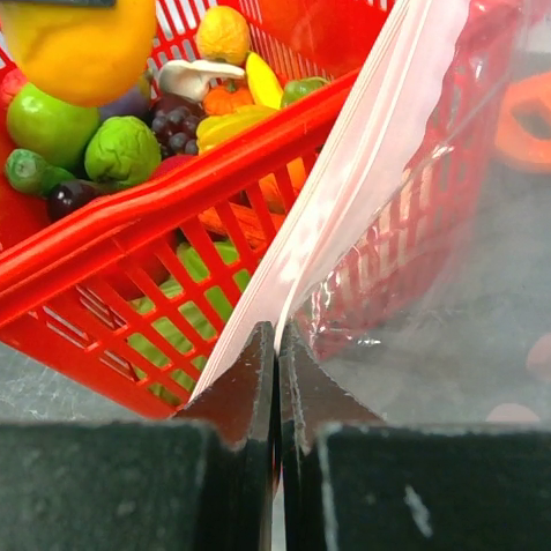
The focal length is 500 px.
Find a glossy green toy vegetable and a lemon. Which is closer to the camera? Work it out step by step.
Glossy green toy vegetable: at (164, 330), depth ≈ 27.0 cm
Lemon: at (79, 47), depth ≈ 18.4 cm
Compare the depths: 18.4 < 27.0
Closer to the camera: lemon
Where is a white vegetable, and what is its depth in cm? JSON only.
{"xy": [185, 77], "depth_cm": 56.4}
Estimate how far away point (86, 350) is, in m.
0.235
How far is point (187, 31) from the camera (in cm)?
57.2
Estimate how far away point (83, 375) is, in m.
0.246
